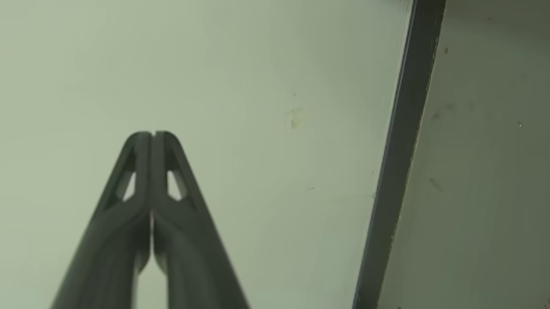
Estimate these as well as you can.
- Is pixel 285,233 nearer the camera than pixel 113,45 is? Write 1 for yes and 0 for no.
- 0
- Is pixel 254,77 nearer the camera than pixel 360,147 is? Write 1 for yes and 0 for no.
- 1
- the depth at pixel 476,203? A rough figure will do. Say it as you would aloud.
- Six hundred sixty-seven millimetres
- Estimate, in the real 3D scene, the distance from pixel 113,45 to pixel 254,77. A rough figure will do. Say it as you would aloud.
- One hundred ninety-nine millimetres
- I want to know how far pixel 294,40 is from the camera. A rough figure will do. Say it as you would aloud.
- Six hundred millimetres
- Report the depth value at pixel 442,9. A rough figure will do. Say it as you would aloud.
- Six hundred fifty-five millimetres
